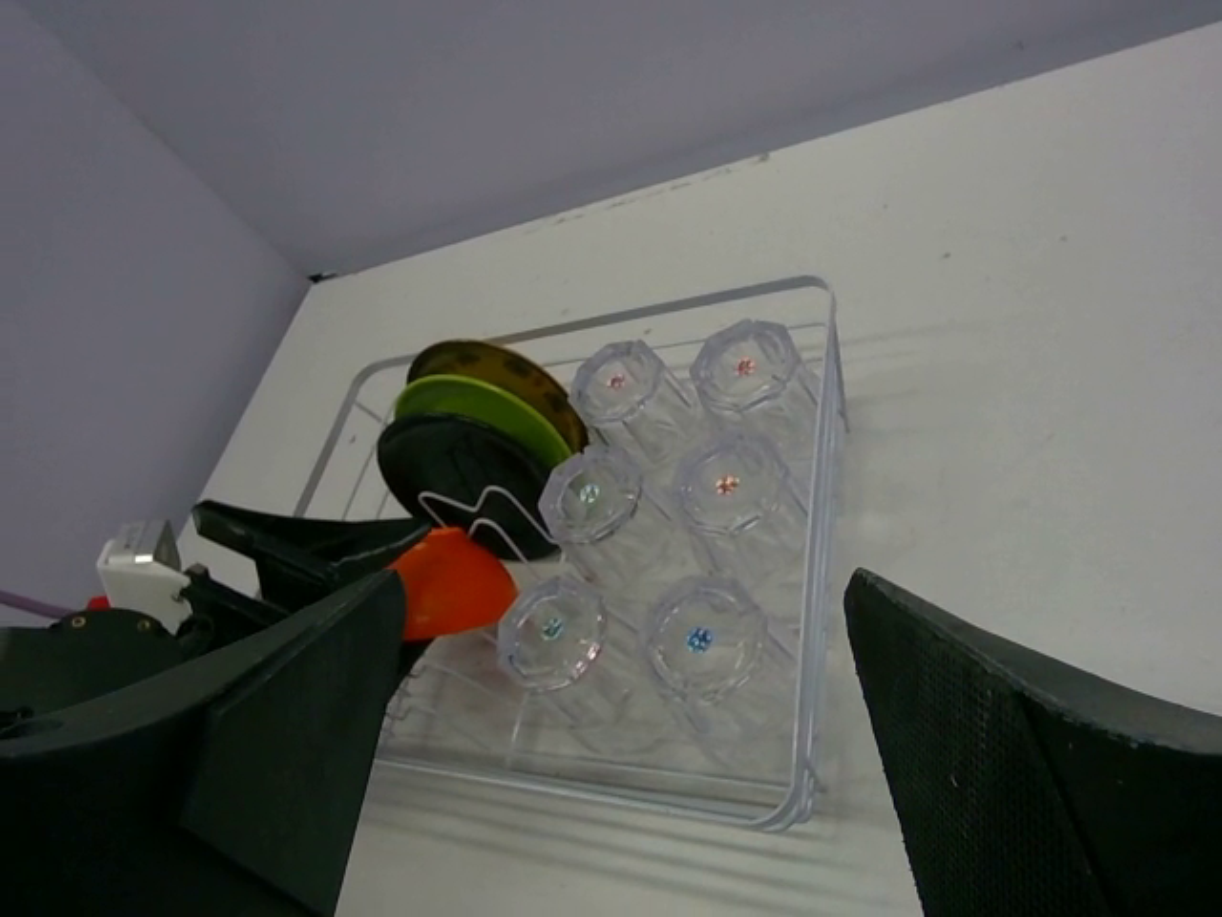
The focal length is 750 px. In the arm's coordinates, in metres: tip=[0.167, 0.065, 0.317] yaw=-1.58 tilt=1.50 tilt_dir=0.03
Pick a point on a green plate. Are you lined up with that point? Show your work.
Green plate: pixel (464, 396)
Spot straight below the gripper: (909, 821)
Offset right in the image ≈ -0.207 m
Offset up in the image ≈ 0.254 m
Image right, in the arm's axes = (cos(yaw), sin(yaw)) = (cos(-1.58), sin(-1.58)) = (-0.009, -1.000)
Image up, in the arm's axes = (-sin(yaw), cos(yaw)) = (1.000, -0.009)
Move = offset right * image right + offset up * image up = -0.207 * (-0.009, -1.000) + 0.254 * (1.000, -0.009) = (0.256, 0.205) m
Goal = tip + move = (0.167, 0.065) + (0.256, 0.205) = (0.423, 0.270) m
Distance to move = sqrt(0.256^2 + 0.205^2) = 0.328 m
Lined up (within 0.02 m)? 0.328 >= 0.02, so no
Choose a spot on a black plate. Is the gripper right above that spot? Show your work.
Black plate: pixel (451, 457)
Spot straight below the gripper: (909, 821)
Offset right in the image ≈ -0.236 m
Offset up in the image ≈ 0.232 m
Image right, in the arm's axes = (cos(yaw), sin(yaw)) = (cos(-1.58), sin(-1.58)) = (-0.009, -1.000)
Image up, in the arm's axes = (-sin(yaw), cos(yaw)) = (1.000, -0.009)
Move = offset right * image right + offset up * image up = -0.236 * (-0.009, -1.000) + 0.232 * (1.000, -0.009) = (0.234, 0.234) m
Goal = tip + move = (0.167, 0.065) + (0.234, 0.234) = (0.401, 0.299) m
Distance to move = sqrt(0.234^2 + 0.234^2) = 0.331 m
Lined up (within 0.02 m)? 0.331 >= 0.02, so no
